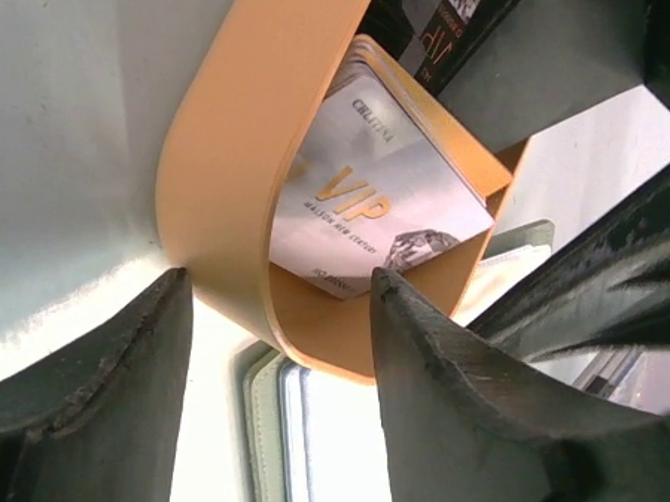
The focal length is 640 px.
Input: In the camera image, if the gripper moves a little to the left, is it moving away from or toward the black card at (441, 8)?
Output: away from
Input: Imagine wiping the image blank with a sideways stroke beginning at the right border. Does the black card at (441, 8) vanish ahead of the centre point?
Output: yes
